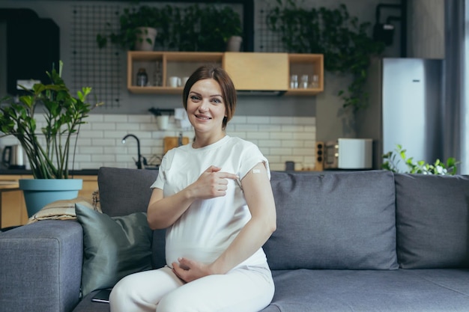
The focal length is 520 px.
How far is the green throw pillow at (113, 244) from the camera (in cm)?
195.7
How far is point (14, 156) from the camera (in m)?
5.01
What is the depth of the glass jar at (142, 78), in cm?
516.6
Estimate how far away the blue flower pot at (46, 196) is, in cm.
250.6
